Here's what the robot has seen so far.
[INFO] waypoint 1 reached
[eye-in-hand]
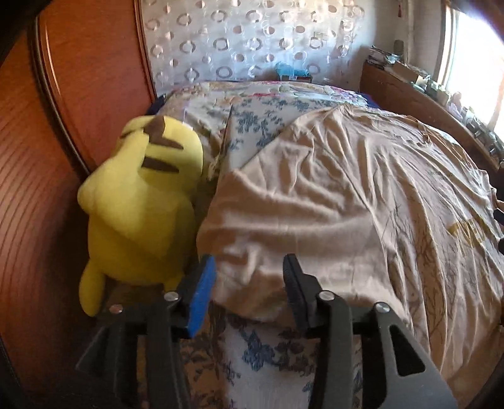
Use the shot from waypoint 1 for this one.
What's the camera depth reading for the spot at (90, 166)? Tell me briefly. Around 17.3 inches.
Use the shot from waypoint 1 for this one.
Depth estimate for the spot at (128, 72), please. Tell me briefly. Approximately 22.9 inches.
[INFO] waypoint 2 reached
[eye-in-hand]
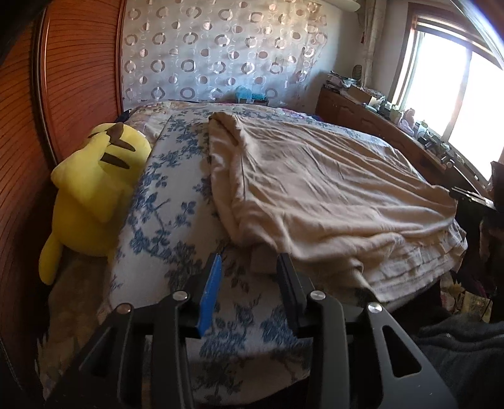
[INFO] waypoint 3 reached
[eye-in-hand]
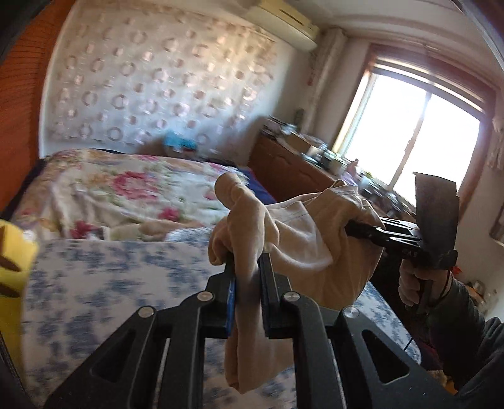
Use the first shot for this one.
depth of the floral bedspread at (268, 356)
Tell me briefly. Looks like 3.7 inches.
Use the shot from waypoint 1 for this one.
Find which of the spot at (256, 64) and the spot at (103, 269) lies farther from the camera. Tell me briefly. The spot at (256, 64).
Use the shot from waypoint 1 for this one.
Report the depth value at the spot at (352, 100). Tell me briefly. Somewhere near 40.2 inches.
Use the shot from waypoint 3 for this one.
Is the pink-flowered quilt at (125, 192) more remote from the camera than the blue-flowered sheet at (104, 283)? Yes
